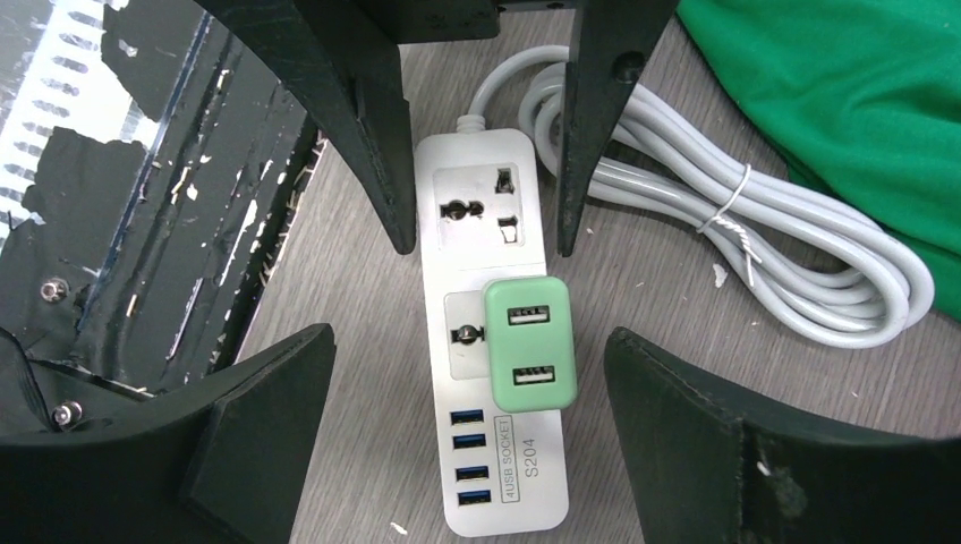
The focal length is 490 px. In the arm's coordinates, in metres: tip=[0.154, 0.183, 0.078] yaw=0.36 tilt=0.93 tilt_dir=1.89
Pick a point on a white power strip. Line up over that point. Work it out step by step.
White power strip: at (478, 198)
Where the gripper would land: (460, 330)
Error right in the picture ≈ 0.007 m
Error up in the picture ≈ 0.051 m
Picture right, in the arm's axes = (cos(yaw), sin(yaw)) = (cos(0.36), sin(0.36)) = (0.936, 0.352)
Picture up, in the arm's axes = (-sin(yaw), cos(yaw)) = (-0.352, 0.936)
Move = error right × picture right + error up × picture up = 0.007 × (0.936, 0.352) + 0.051 × (-0.352, 0.936) = (-0.011, 0.050) m
Target = tip + move = (0.154, 0.183) + (-0.011, 0.050) = (0.143, 0.233) m
Distance to move = √((-0.011)² + 0.050²) = 0.051 m
Lined up before moving (within 0.02 m)? 0.051 ≥ 0.02, so no
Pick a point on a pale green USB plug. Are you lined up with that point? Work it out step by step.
Pale green USB plug: at (528, 331)
Where the gripper would land: (460, 330)
Error right in the picture ≈ 0.019 m
Error up in the picture ≈ 0.001 m
Picture right, in the arm's axes = (cos(yaw), sin(yaw)) = (cos(0.36), sin(0.36)) = (0.936, 0.352)
Picture up, in the arm's axes = (-sin(yaw), cos(yaw)) = (-0.352, 0.936)
Move = error right × picture right + error up × picture up = 0.019 × (0.936, 0.352) + 0.001 × (-0.352, 0.936) = (0.017, 0.008) m
Target = tip + move = (0.154, 0.183) + (0.017, 0.008) = (0.171, 0.191) m
Distance to move = √(0.017² + 0.008²) = 0.019 m
Lined up (within 0.02 m)? 0.019 < 0.02, so yes
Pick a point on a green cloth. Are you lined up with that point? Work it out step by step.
Green cloth: at (839, 68)
Where the gripper would land: (460, 330)
Error right in the picture ≈ 0.157 m
Error up in the picture ≈ 0.107 m
Picture right, in the arm's axes = (cos(yaw), sin(yaw)) = (cos(0.36), sin(0.36)) = (0.936, 0.352)
Picture up, in the arm's axes = (-sin(yaw), cos(yaw)) = (-0.352, 0.936)
Move = error right × picture right + error up × picture up = 0.157 × (0.936, 0.352) + 0.107 × (-0.352, 0.936) = (0.109, 0.155) m
Target = tip + move = (0.154, 0.183) + (0.109, 0.155) = (0.263, 0.338) m
Distance to move = √(0.109² + 0.155²) = 0.189 m
Lined up (within 0.02 m)? 0.189 ≥ 0.02, so no
